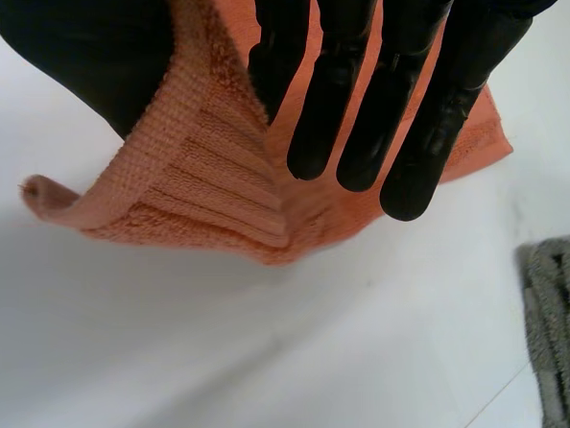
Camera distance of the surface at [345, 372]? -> Around 23.0 centimeters
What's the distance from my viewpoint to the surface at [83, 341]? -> Around 17.4 centimeters
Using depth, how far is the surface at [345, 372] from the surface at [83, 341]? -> Around 14.6 centimeters
